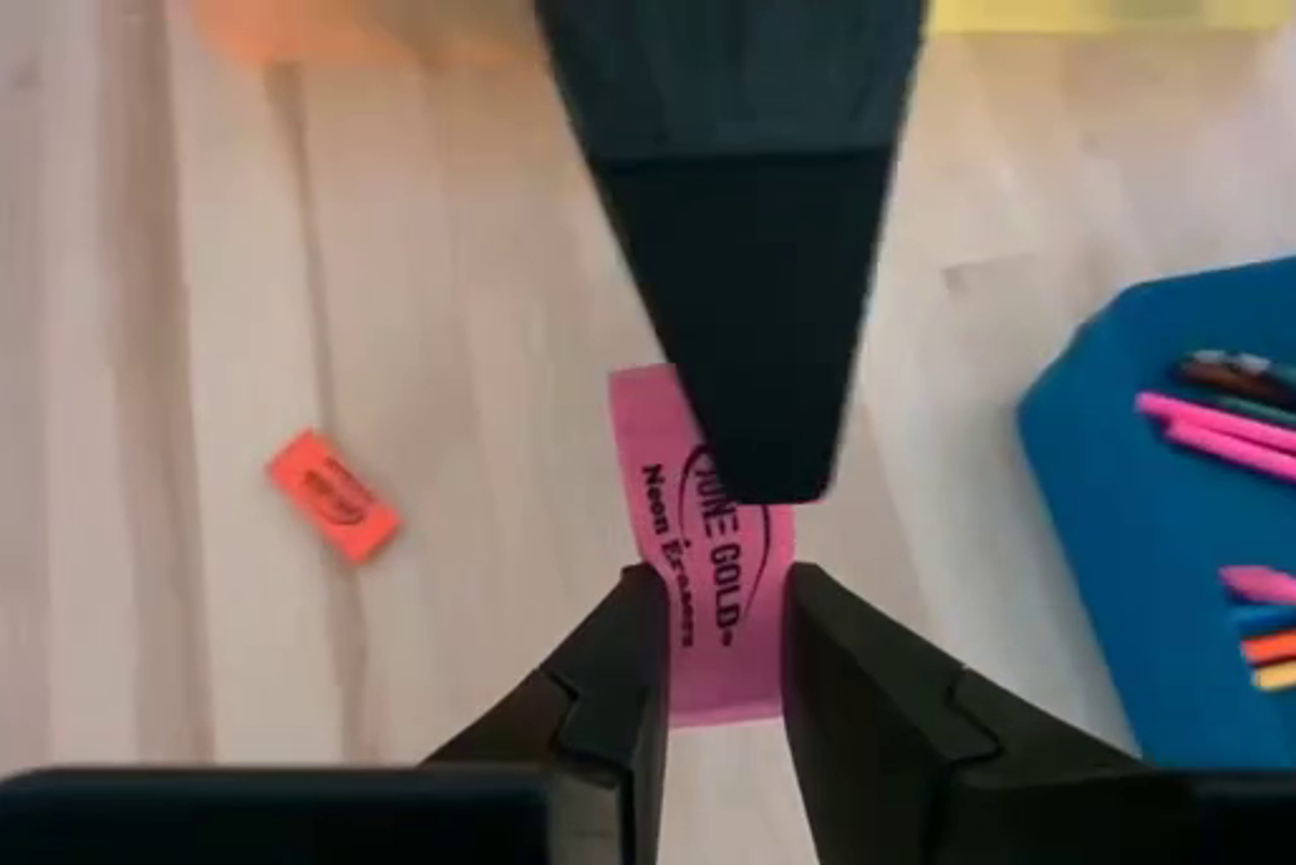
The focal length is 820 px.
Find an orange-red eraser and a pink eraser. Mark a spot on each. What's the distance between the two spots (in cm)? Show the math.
Orange-red eraser: pixel (359, 520), depth ≈ 26.4 cm
Pink eraser: pixel (717, 543), depth ≈ 10.0 cm
Difference across the image ≈ 10.1 cm
Depth difference = 26.4 - 10.0 = 16.4 cm
Straight-line distance = √(difference across the image² + depth difference²) = √(10.1² + 16.4²) = 19.3 cm
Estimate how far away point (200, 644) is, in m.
0.254
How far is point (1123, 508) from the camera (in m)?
0.255
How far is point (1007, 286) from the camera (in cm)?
32.2
